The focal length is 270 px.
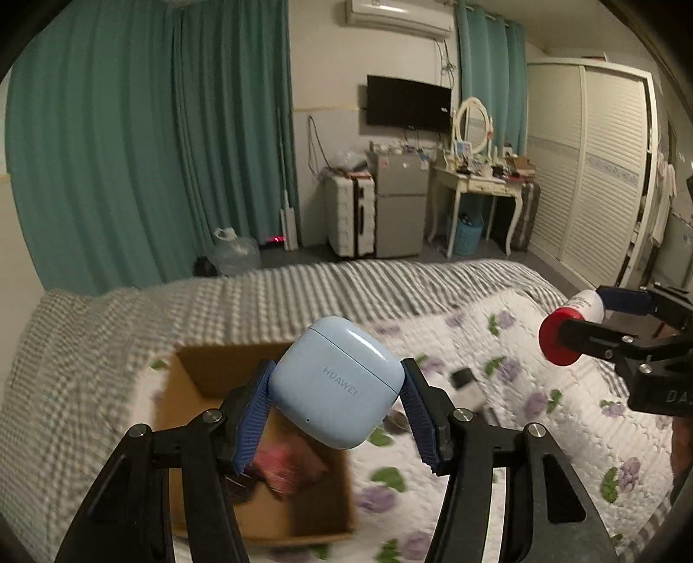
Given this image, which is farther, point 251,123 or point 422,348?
point 251,123

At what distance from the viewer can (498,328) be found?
1.442 feet

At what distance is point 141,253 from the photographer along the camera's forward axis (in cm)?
116.2

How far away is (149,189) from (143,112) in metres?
0.517

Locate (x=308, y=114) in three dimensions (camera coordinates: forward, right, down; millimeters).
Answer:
(1670, -199, -1372)

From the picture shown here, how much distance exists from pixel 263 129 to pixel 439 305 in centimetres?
195.4

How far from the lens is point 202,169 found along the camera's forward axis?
1773 mm

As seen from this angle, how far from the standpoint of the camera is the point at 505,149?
1.841 metres

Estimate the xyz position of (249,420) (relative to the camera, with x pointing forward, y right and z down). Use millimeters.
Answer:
(78, -28, 41)

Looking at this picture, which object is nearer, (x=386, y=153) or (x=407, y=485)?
(x=407, y=485)

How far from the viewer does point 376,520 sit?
0.738ft

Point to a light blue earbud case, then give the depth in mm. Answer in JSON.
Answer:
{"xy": [338, 381], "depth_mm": 99}

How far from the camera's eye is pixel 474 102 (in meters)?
1.578

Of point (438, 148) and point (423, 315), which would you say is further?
point (438, 148)

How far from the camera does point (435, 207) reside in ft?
6.864

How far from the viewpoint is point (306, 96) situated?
1.589 meters

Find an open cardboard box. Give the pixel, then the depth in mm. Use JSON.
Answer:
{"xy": [321, 511], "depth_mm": 232}

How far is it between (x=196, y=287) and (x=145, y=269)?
3.307 feet

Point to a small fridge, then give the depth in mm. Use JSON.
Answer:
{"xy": [399, 208], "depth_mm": 1812}

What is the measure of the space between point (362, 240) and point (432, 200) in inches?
30.46
